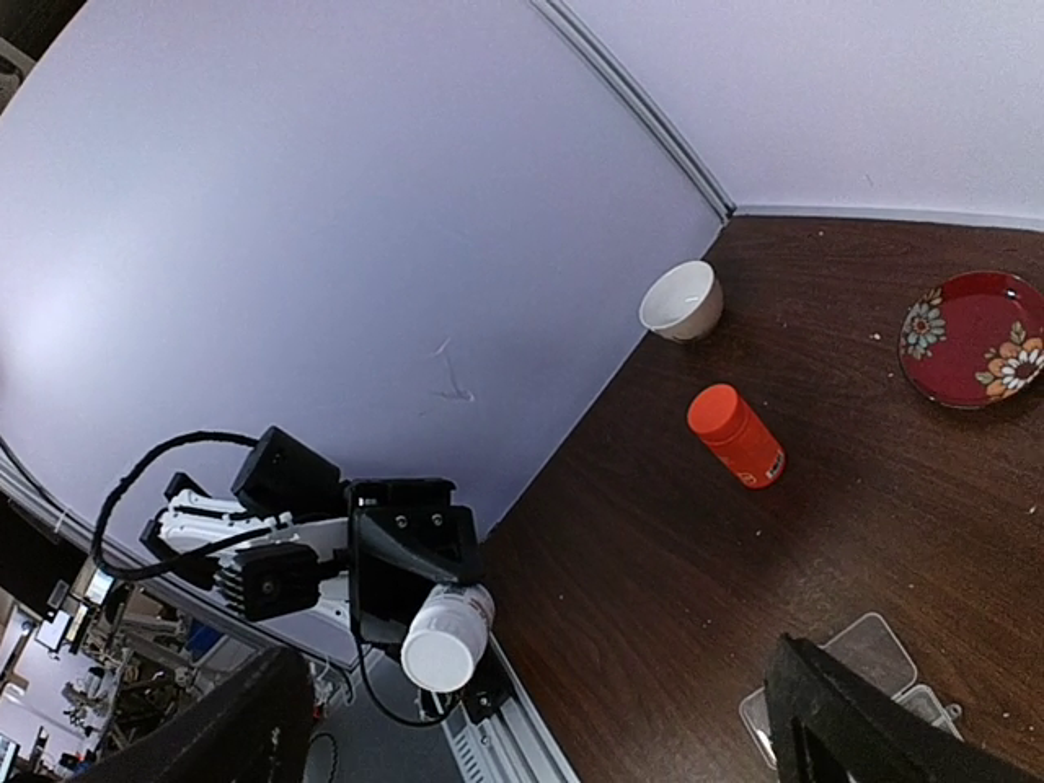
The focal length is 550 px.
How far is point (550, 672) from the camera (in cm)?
54.7
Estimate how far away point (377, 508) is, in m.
0.289
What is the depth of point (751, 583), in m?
0.447
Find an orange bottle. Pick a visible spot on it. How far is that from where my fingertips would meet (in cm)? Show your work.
Where the fingertips would meet: at (538, 683), depth ≈ 9.2 cm
Orange bottle: at (723, 420), depth ≈ 45.0 cm
Forward = object depth - fingertip depth = 45.0 - 9.2 = 35.8 cm
Right of the fingertips ≈ 16.3 cm
Down from the fingertips ≈ -2.7 cm
Total distance = √(forward² + right² + down²) = √(35.8² + 16.3² + (-2.7)²) = 39.4 cm
